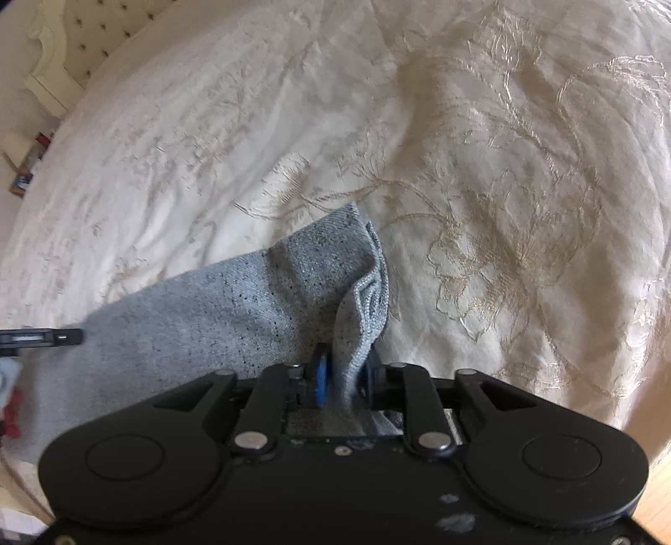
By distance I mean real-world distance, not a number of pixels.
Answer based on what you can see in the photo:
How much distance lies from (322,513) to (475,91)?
0.662 ft

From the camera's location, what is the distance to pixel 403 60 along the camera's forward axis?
0.194 meters

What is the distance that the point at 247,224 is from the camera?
230mm

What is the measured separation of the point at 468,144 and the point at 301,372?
140 mm

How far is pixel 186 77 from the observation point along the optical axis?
0.392 meters

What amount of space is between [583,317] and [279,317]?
0.154m

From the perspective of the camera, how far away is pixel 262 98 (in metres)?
0.279

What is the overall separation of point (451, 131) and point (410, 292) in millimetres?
94

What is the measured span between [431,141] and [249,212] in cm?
14.5

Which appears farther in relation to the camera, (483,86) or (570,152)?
(483,86)

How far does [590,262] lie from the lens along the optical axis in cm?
10.7

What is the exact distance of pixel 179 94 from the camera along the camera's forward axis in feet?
1.250

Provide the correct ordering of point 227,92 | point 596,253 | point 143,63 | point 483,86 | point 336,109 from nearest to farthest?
point 596,253, point 483,86, point 336,109, point 227,92, point 143,63

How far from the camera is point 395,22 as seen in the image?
0.200 meters

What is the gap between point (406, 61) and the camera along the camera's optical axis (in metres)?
0.192

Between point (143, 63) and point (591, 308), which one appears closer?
point (591, 308)

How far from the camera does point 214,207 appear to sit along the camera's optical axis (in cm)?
25.9

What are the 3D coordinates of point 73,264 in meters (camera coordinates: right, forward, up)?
(-0.405, 0.344, 0.018)

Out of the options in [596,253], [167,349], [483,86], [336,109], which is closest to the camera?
[596,253]

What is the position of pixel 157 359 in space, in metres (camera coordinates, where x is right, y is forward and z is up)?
(-0.122, 0.177, -0.055)

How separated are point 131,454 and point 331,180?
0.194 m

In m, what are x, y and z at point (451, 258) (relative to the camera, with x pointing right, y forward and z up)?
(0.055, 0.147, 0.009)

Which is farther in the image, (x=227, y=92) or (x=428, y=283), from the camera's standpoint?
(x=227, y=92)
